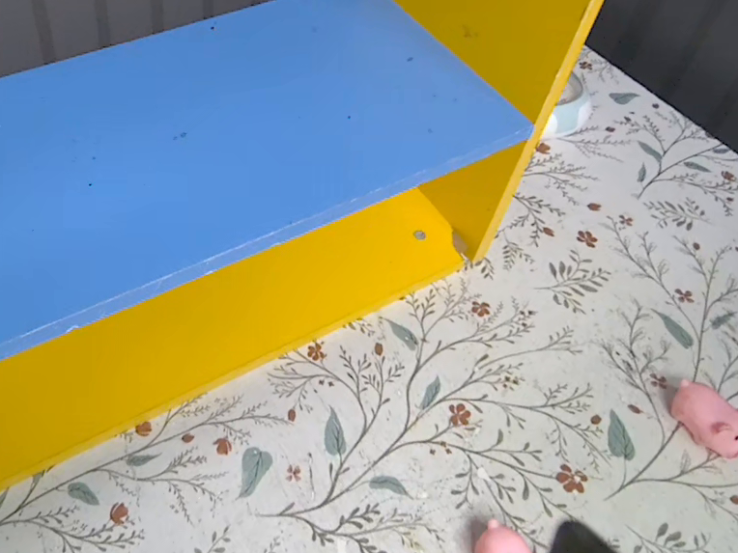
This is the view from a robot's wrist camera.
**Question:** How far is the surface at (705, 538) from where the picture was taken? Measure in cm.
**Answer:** 48.6 cm.

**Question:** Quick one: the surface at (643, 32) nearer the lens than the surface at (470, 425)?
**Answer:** No.

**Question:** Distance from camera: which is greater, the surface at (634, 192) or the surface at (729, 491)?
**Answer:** The surface at (634, 192).

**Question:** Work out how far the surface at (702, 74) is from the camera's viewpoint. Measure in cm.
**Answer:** 76.0 cm.

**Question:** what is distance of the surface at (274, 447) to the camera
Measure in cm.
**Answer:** 45.3 cm.

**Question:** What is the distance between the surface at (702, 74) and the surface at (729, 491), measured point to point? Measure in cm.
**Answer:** 43.0 cm.

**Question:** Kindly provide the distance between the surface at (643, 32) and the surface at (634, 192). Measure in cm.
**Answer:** 23.4 cm.

